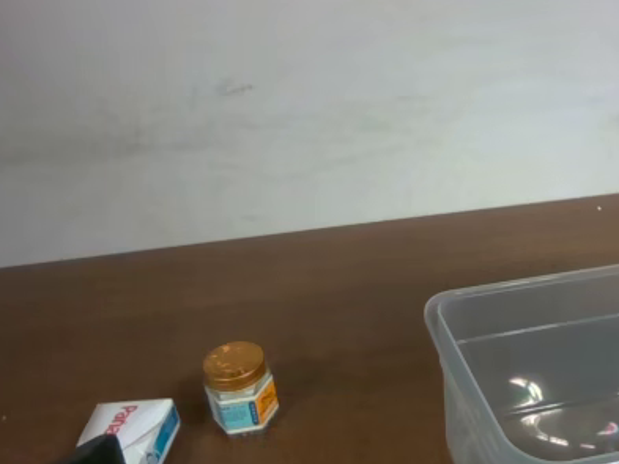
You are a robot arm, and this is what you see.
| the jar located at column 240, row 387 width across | 1.6 inches |
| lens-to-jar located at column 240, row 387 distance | 12.5 inches |
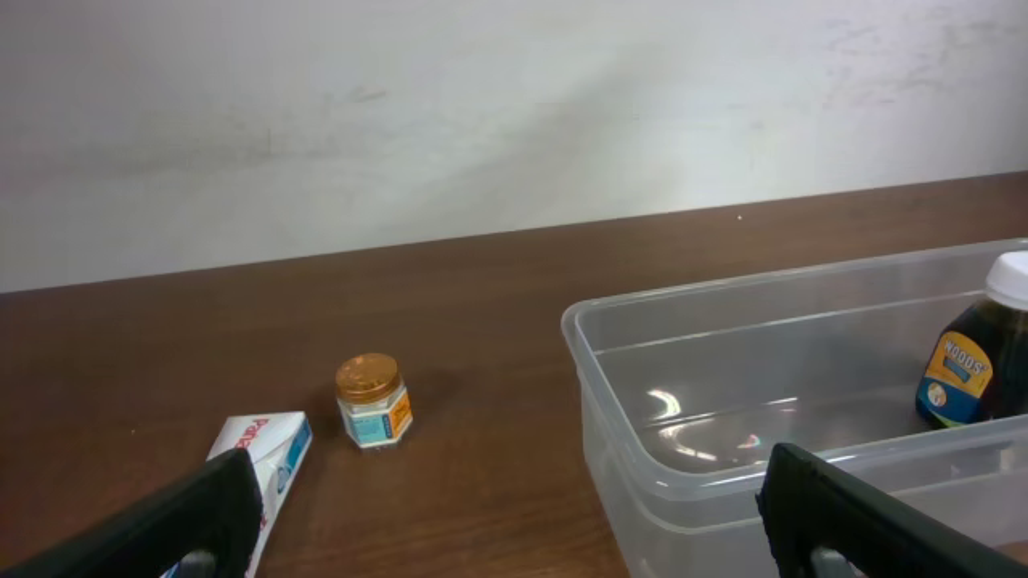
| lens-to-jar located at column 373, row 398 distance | 12.5 inches |
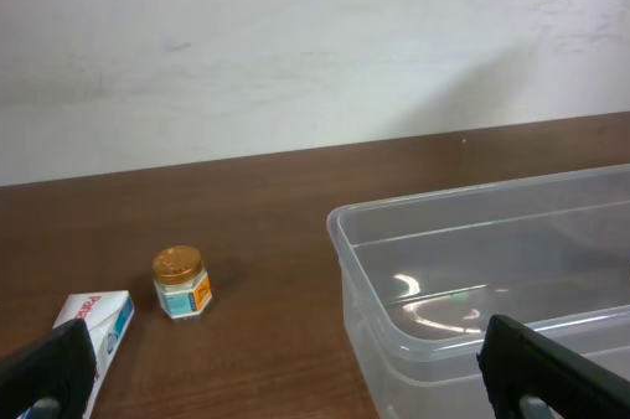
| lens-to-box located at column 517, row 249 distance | 13.0 inches |
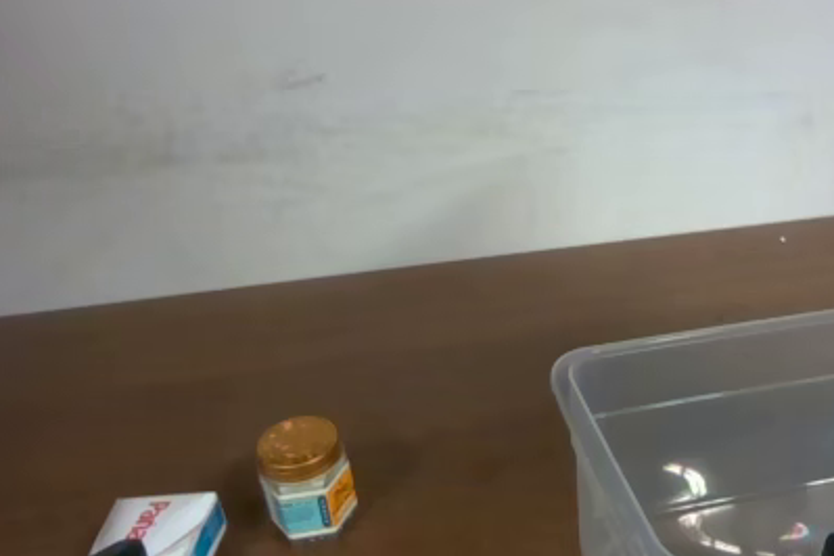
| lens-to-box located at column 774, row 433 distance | 12.7 inches |
